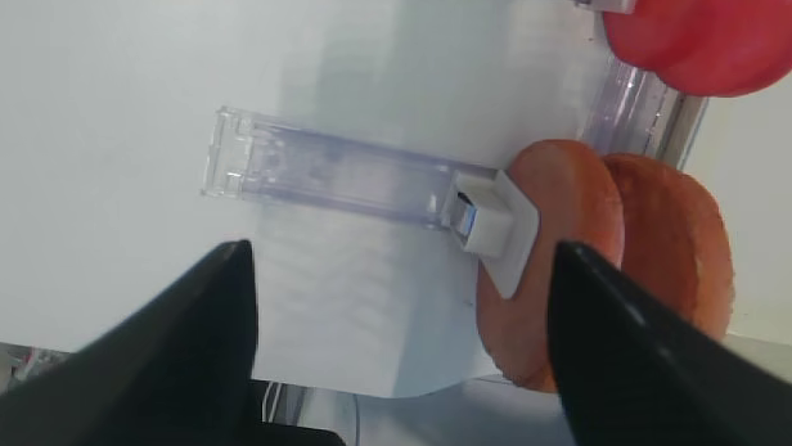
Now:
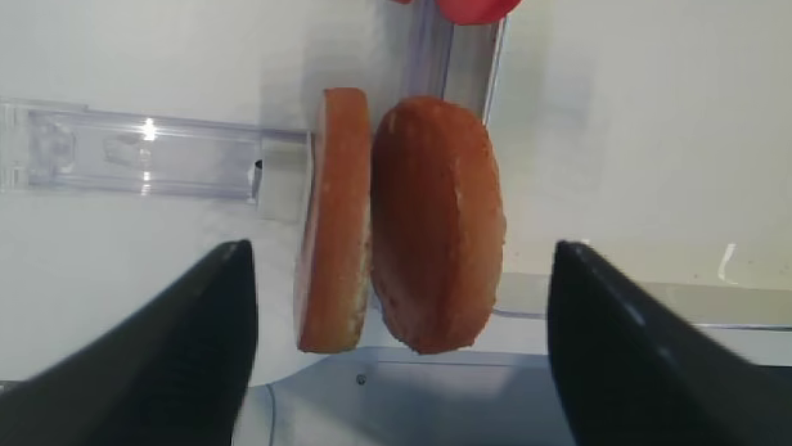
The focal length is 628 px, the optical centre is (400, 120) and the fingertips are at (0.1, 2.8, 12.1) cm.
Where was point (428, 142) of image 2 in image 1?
[656, 203]
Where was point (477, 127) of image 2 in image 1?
[707, 197]
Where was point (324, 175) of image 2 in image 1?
[581, 230]
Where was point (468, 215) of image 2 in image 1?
[705, 283]
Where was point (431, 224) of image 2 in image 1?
[652, 283]
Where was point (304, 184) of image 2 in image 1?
[515, 225]
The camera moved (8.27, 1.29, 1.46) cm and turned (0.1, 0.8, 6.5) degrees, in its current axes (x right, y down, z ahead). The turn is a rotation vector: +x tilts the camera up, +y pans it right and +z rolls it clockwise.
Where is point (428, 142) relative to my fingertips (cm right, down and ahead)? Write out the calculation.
Same point in image 1: (656, 203)
Lens distortion: small
Corrected for the turn = (656, 203) rotated by (-0.1, -0.8, -6.5) degrees = (654, 175)
Parallax in x = 654 - 428 = 226 px
Pixels from centre = 654 - 400 = 254 px
Depth = (focal length * move right - pixels from centre * move ahead) / parallax = (628 * 8.27 - 254 * 1.46) / 226 = (5193.56 - 370.84) / 226 = 4822.72 / 226 = 21.3 cm
Right of the camera = (x - centre x) * depth / focal length = (428 - 400) * 21.3 / 628 = 0.9 cm
Down from the camera = (y - centre y) * depth / focal length = (142 - 120) * 21.3 / 628 = 0.7 cm
From the fingertips = (right, down, depth) - fingertips = (0.9, 0.7, 21.3) - (0.1, 2.8, 12.1) = (0.8, -2.1, 9.2) cm
Would the fingertips close on that exact spot? no
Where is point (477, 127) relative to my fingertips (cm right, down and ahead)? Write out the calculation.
Same point in image 1: (707, 197)
Lens distortion: small
Corrected for the turn = (707, 197) rotated by (-0.1, -0.8, -6.5) degrees = (703, 163)
Parallax in x = 703 - 477 = 226 px
Pixels from centre = 703 - 400 = 303 px
Depth = (focal length * move right - pixels from centre * move ahead) / parallax = (628 * 8.27 - 303 * 1.46) / 226 = (5193.56 - 442.38) / 226 = 4751.18 / 226 = 21.0 cm
Right of the camera = (x - centre x) * depth / focal length = (477 - 400) * 21.0 / 628 = 2.6 cm
Down from the camera = (y - centre y) * depth / focal length = (127 - 120) * 21.0 / 628 = 0.2 cm
From the fingertips = (right, down, depth) - fingertips = (2.6, 0.2, 21.0) - (0.1, 2.8, 12.1) = (2.5, -2.6, 8.9) cm
Would the fingertips close on that exact spot? no
